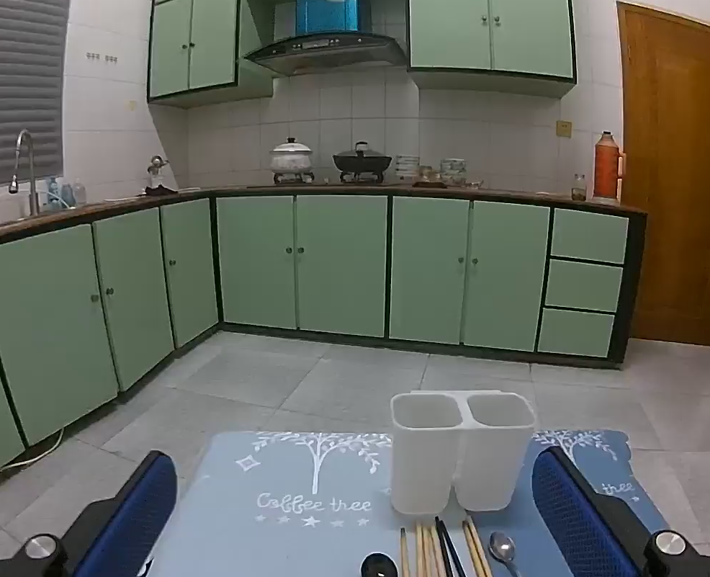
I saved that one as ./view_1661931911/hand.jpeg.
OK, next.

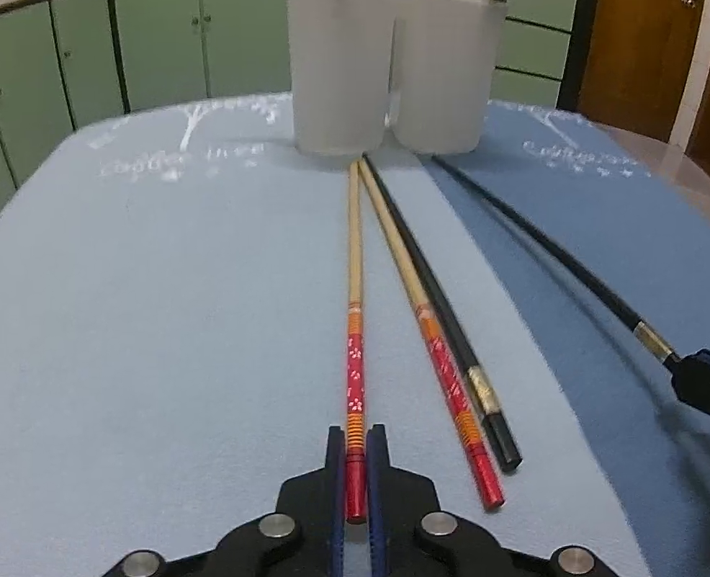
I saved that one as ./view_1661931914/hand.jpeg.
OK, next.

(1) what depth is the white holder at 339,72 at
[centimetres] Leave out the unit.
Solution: 27
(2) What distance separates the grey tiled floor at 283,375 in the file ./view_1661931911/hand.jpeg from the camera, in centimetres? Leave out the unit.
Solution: 189
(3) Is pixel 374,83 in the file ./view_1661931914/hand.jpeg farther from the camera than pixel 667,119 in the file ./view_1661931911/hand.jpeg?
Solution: no
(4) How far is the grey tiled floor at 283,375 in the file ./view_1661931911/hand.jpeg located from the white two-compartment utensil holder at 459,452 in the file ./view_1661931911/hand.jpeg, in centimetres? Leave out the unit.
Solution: 154
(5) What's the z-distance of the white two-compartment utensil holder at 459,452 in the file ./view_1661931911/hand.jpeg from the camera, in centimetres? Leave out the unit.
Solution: 42
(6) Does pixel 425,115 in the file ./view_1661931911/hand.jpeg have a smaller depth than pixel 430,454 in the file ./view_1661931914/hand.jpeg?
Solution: no
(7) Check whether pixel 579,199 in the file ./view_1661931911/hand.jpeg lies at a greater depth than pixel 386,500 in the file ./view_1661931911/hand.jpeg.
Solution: yes
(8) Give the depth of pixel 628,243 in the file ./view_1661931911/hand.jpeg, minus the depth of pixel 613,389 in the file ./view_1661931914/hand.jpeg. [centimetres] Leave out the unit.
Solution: 155
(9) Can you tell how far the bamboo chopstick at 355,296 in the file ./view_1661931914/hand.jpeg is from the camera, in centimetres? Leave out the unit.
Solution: 18
